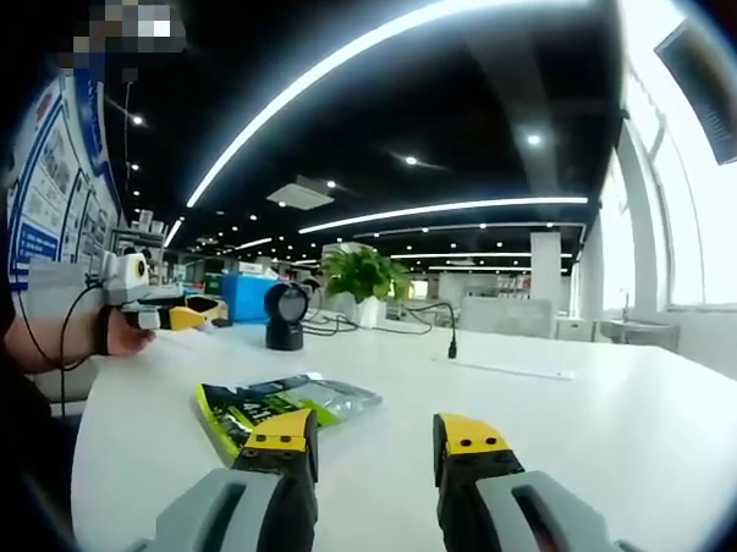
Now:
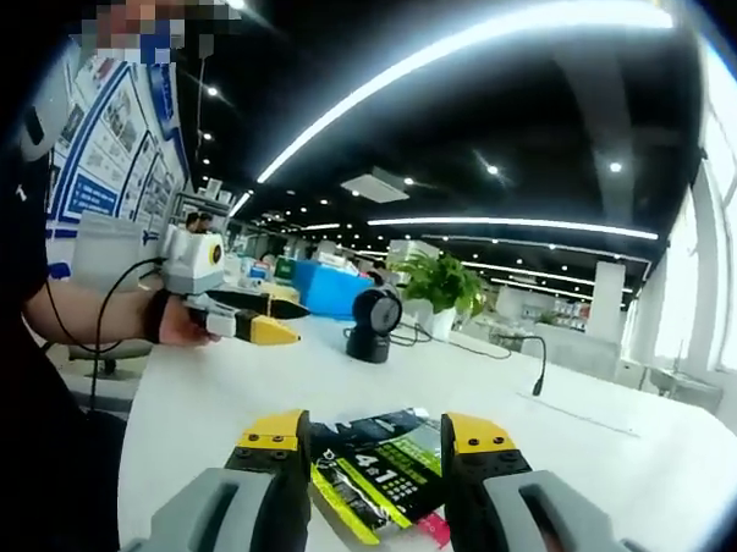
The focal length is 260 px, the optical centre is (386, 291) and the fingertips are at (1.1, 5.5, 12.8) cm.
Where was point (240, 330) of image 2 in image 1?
[163, 321]
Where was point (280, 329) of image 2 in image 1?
[193, 314]
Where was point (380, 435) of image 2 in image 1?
[269, 391]
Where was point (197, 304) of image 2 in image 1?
[130, 308]
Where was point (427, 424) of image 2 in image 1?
[316, 383]
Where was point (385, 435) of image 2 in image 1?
[273, 391]
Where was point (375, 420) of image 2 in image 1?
[270, 383]
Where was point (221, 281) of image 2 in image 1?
[149, 291]
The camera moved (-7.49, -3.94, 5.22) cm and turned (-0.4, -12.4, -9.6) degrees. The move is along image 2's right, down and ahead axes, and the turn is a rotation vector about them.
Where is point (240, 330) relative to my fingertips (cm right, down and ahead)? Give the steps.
Match in image 1: (163, 321)
Lens distortion: too large to triangulate
Depth ≈ 22.0 cm
Right of the camera ≈ -14.1 cm
Down from the camera ≈ 3.8 cm
From the fingertips = (right, down, depth) - fingertips = (-14.1, 3.8, 22.0) - (1.1, 5.5, 12.8) = (-15.2, -1.7, 9.2) cm
Would closing now pinch that exact spot? no
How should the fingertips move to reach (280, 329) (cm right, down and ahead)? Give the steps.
Match in image 1: (193, 314)
Lens distortion: large, but it has little effect on this depth
With the camera's turn undone = (193, 314) rotated by (0.4, 12.4, 9.6) degrees = (268, 285)
Shift in y = 285 - 329 = -44 px
Pixels from centre = 285 - 291 = -6 px
Depth = (focal length · move down - pixels from centre · move ahead) / shift = (260 · (-3.94) - (-6) · 5.22) / (-44) = (-1024.4 - (-31.32)) / (-44) = -993.08 / (-44) = 22.6 cm
Right of the camera ≈ -9.8 cm
Down from the camera ≈ 3.5 cm
From the fingertips = (right, down, depth) - fingertips = (-9.8, 3.5, 22.6) - (1.1, 5.5, 12.8) = (-10.9, -2.0, 9.8) cm
Would closing now pinch that exact spot? no
